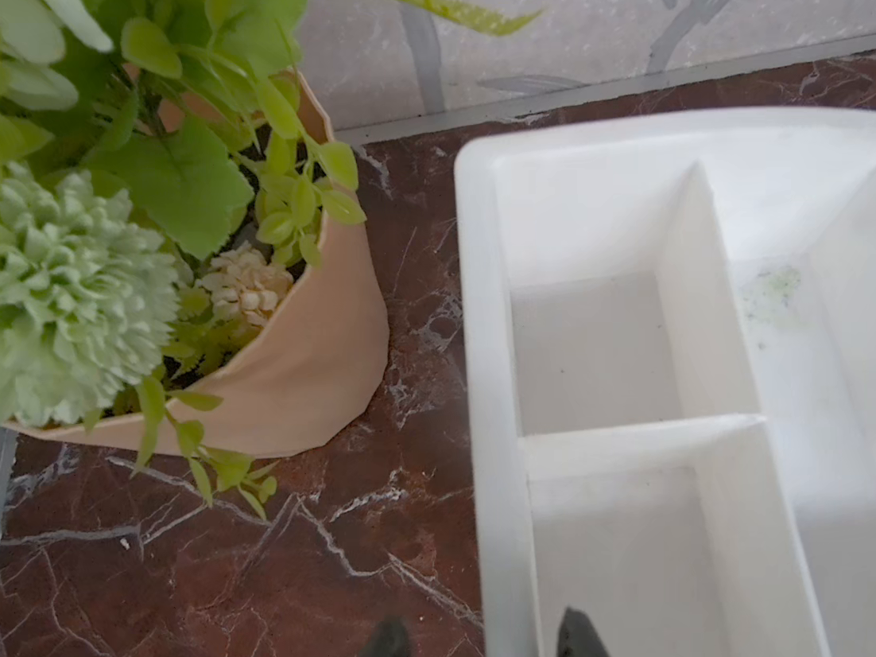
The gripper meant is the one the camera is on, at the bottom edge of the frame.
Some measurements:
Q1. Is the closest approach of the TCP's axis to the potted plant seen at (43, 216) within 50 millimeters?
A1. no

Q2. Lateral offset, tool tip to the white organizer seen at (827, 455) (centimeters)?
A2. 10.1 centimeters to the right, approximately.

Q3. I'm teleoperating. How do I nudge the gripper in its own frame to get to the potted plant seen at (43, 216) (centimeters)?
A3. You'd move 10.0 centimeters to the left, 5.6 centimeters up and 5.7 centimeters forward.

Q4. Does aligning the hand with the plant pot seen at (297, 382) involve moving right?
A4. no

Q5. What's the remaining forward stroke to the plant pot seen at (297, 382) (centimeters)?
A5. 15.8 centimeters in the pointing direction.

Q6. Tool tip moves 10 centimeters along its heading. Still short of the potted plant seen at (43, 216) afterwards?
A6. no

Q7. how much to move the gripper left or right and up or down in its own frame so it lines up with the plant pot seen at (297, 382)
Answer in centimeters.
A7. The sideways and vertical offset from the gripper's axis to the plant pot seen at (297, 382) is 8.9 centimeters to the left and 4.6 centimeters down.

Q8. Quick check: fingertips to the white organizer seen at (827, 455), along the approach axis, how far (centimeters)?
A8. Approximately 6.3 centimeters.

